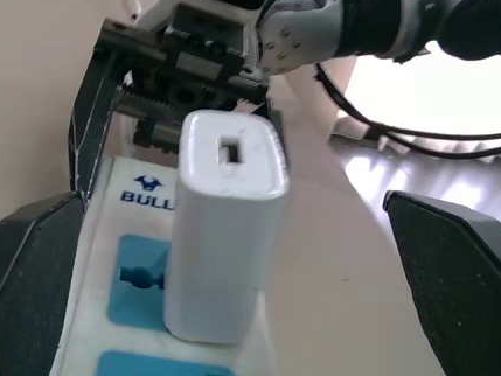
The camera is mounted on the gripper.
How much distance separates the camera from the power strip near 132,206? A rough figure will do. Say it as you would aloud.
Six inches
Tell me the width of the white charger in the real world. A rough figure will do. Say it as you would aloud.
One inch
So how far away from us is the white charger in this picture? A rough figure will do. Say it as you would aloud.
Four inches
